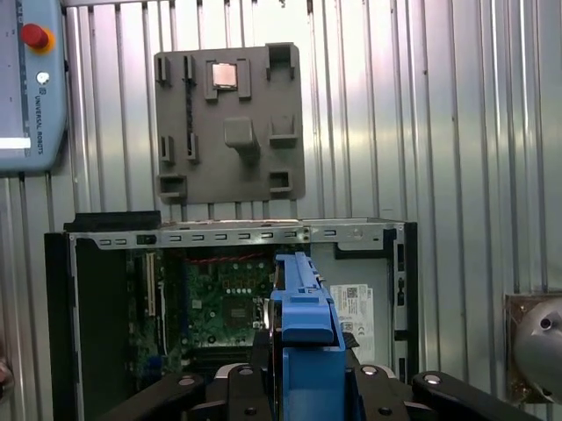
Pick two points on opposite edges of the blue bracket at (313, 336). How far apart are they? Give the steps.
Physical size: about 2.3 cm
Endpoints: (281, 340), (342, 334)
Size in pixels = sqrt((342 - 281)^2 + (340 - 334)^2) = 61 px
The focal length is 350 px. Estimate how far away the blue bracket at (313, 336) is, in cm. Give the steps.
Depth = focal length * physical size / size in pixels = 350 * 2.3 / 61 = 13.2 cm
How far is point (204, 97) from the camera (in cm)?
49.4
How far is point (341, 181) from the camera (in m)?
0.505
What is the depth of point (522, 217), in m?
0.503
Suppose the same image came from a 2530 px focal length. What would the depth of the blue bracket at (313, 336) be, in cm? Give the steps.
Depth = focal length * physical size / size in pixels = 2530 * 2.3 / 61 = 95.4 cm
